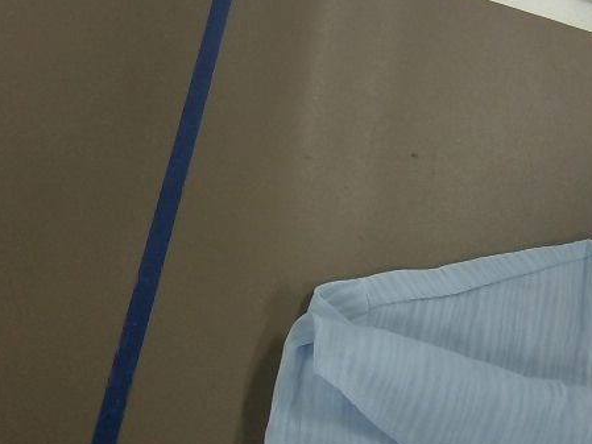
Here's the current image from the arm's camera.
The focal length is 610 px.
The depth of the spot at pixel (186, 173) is 305mm.
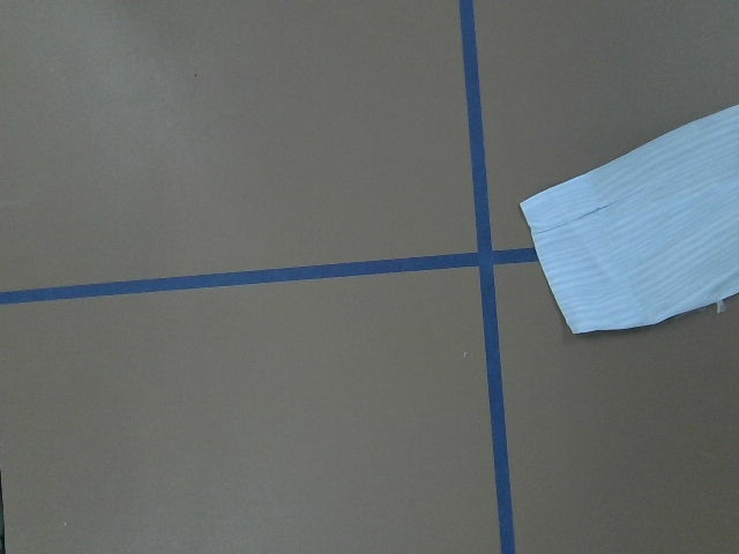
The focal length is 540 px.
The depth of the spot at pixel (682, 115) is 370mm.
